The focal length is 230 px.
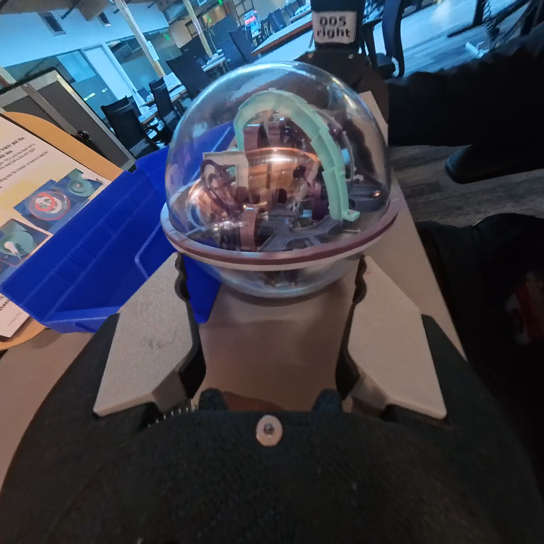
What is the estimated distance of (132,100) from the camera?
4214 millimetres

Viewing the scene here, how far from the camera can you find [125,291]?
0.33 m

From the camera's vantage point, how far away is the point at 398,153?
1643mm

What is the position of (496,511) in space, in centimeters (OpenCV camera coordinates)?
(4.2, 4.4, 4.2)

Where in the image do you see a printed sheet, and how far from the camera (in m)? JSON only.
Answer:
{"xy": [35, 191], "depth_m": 0.339}

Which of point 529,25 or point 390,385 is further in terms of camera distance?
point 529,25

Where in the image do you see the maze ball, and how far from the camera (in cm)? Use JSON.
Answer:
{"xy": [276, 176], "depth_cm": 11.3}

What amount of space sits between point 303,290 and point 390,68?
209.8cm

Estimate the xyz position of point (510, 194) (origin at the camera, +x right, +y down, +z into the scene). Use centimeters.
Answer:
(112.1, -36.4, 107.3)

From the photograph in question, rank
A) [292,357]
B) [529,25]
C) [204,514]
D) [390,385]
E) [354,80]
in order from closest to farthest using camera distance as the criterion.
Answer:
1. [204,514]
2. [390,385]
3. [292,357]
4. [354,80]
5. [529,25]

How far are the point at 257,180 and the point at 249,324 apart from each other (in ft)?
0.45

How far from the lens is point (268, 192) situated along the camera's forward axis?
113 mm

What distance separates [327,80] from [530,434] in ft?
1.09

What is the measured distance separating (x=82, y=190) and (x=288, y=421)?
48.9cm

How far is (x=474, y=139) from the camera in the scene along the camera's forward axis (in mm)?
310

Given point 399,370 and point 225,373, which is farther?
point 225,373

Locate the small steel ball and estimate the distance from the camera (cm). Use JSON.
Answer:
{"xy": [376, 193], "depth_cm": 11.8}

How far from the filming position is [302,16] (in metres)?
3.79

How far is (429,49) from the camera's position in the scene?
2766 mm

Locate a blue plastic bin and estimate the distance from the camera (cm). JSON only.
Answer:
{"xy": [88, 250], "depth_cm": 32.0}

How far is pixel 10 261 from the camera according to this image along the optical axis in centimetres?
29.4
